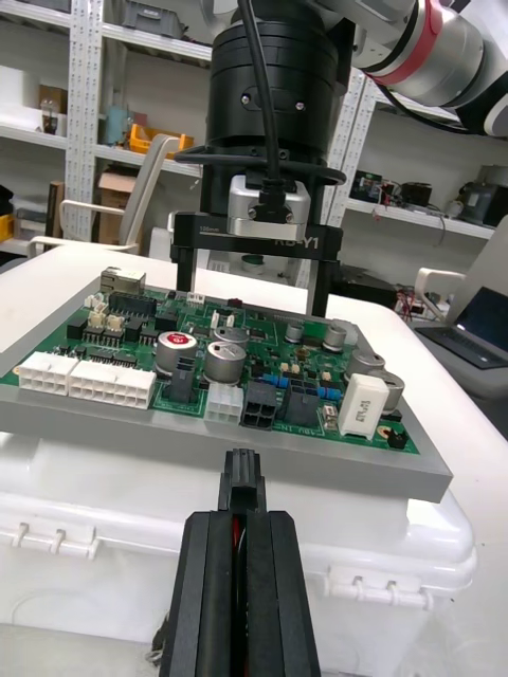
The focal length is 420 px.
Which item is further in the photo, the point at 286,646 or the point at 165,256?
the point at 165,256

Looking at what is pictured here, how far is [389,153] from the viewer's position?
2744mm

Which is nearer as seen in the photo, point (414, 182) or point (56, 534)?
point (56, 534)

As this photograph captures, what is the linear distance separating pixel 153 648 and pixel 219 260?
2.59 meters

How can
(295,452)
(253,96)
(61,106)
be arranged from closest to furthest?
(295,452) → (253,96) → (61,106)

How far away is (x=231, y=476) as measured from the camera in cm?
11.8

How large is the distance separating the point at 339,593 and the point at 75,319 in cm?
18.2

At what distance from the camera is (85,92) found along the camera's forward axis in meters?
2.11

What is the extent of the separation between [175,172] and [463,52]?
240.5 centimetres

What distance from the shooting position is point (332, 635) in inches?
8.24

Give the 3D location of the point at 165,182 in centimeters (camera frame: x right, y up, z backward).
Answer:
(-52.6, 96.1, -257.1)

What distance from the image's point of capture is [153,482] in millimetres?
174

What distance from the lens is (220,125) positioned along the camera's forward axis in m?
0.28

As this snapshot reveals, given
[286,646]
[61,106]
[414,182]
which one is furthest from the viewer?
[414,182]

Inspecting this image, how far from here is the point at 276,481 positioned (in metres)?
0.17

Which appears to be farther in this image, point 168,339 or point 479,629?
point 479,629

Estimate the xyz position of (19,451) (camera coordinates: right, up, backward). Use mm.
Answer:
(-99, -49, -177)

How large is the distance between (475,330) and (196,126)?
1.99 meters

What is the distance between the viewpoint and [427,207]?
2.75m

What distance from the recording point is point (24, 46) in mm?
2258

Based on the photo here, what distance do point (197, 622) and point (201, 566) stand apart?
12 millimetres

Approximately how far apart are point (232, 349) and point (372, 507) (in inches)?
3.64

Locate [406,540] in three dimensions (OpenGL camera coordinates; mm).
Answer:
(69, -90, -183)
